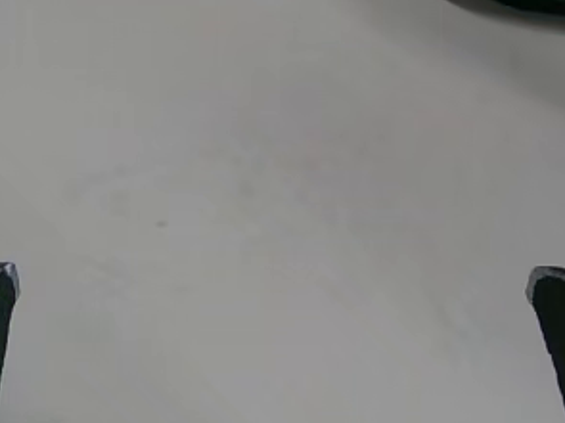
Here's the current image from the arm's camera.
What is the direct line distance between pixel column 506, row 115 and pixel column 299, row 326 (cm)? I get 11.9cm.
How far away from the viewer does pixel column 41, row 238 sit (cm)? Close to 26.8cm.
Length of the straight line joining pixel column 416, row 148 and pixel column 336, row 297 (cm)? 6.9cm
